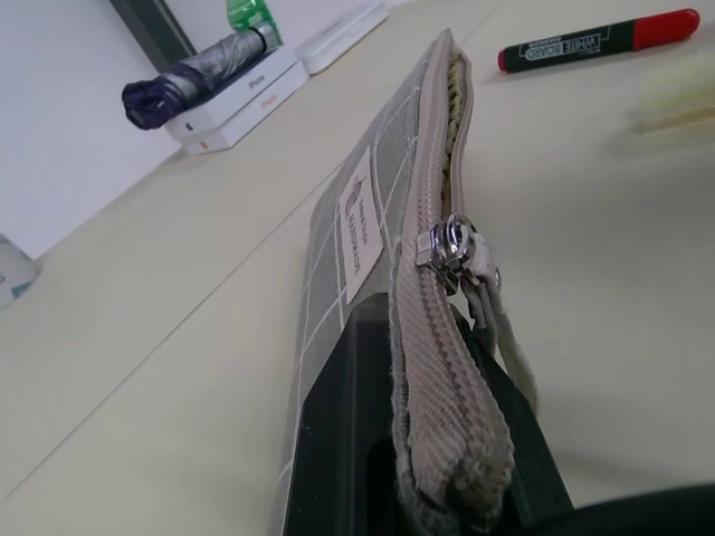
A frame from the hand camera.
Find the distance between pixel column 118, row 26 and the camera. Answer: roughly 76.9 cm
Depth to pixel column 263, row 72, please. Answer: roughly 53.7 cm
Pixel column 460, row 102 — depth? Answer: roughly 12.6 cm
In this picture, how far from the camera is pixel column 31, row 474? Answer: roughly 21.3 cm
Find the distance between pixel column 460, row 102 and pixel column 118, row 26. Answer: roughly 87.4 cm
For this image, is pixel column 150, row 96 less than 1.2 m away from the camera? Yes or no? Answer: yes
